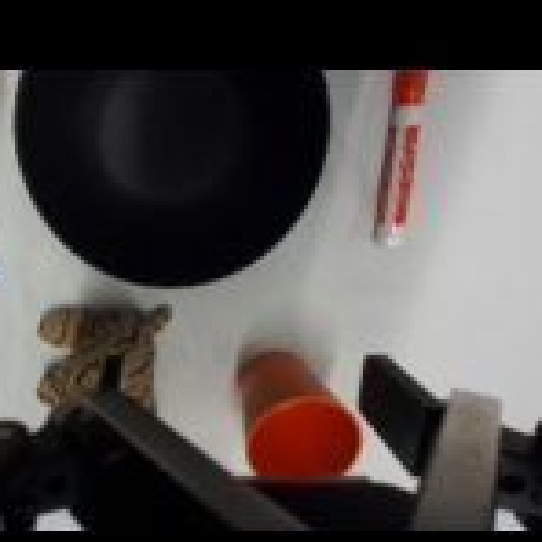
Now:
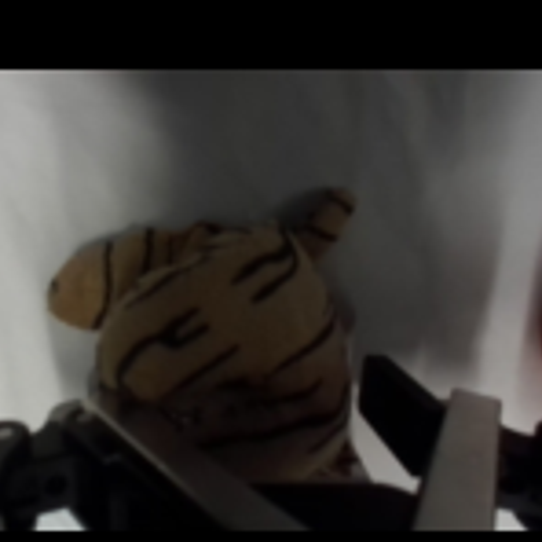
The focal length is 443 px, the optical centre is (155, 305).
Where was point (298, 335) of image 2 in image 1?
[132, 366]
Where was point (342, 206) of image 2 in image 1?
[164, 316]
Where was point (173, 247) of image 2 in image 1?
[95, 319]
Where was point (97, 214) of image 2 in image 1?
[65, 296]
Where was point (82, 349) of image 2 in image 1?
[44, 352]
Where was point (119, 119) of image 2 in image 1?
[82, 262]
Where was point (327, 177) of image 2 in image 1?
[163, 302]
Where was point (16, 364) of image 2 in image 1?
[10, 353]
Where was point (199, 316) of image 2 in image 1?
[98, 354]
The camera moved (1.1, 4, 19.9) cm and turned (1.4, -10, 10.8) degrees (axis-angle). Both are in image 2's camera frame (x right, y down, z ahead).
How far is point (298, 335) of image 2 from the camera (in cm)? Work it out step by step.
Match in image 1: (132, 366)
Lens distortion: small
Without the rotation = (132, 366) rotated by (-1.4, 10, -10.8) degrees = (222, 374)
Parallax in x = 222 - 298 = -76 px
Pixels from centre = 222 - 155 = 67 px
Depth = (focal length * move right - pixels from centre * move ahead) / parallax = (443 * 1.1 - 67 * 19.9) / (-76) = (487.3 - 1333.3) / (-76) = -846 / (-76) = 11.1 cm
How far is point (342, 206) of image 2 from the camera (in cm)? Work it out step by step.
Match in image 1: (164, 316)
Lens distortion: small
Without the rotation = (164, 316) rotated by (-1.4, 10, -10.8) degrees = (245, 318)
Parallax in y = 318 - 206 = 112 px
Pixels from centre = 318 - 305 = 13 px
Depth = (focal length * move down - pixels from centre * move ahead) / parallax = (443 * 4 - 13 * 19.9) / 112 = (1772 - 258.7) / 112 = 1513.3 / 112 = 13.5 cm
